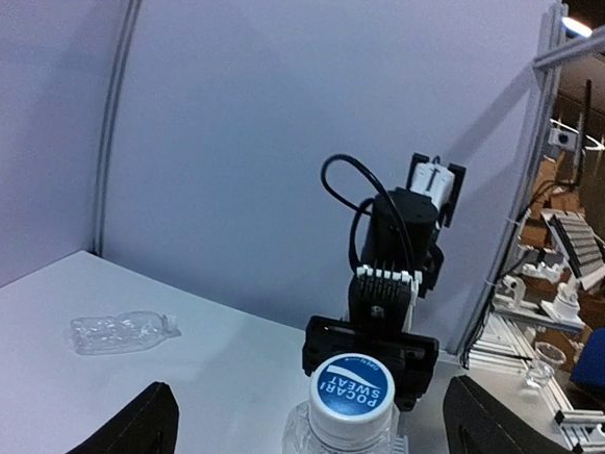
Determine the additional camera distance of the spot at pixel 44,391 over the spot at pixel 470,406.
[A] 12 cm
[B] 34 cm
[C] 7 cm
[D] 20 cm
[B] 34 cm
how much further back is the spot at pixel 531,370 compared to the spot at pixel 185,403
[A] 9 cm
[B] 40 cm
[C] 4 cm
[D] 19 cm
[D] 19 cm
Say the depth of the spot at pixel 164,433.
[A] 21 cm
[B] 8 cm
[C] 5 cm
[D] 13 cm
[B] 8 cm
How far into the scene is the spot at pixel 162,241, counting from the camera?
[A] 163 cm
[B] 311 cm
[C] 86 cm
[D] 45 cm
[C] 86 cm
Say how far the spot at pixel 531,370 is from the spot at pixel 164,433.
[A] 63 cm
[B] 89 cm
[B] 89 cm
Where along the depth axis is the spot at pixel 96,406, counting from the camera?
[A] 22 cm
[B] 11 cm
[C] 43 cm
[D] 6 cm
[C] 43 cm
